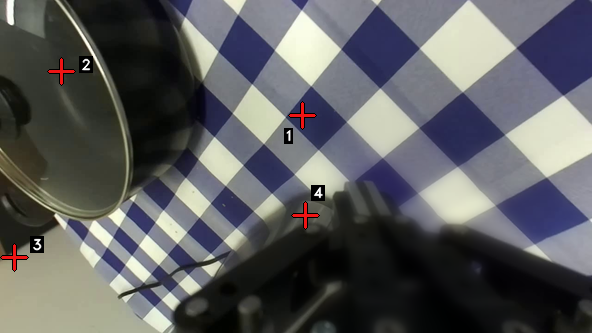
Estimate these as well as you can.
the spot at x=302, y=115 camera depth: 312 mm
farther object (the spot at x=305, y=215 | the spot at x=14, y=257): the spot at x=14, y=257
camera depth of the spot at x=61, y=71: 273 mm
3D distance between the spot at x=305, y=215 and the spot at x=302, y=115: 93 mm
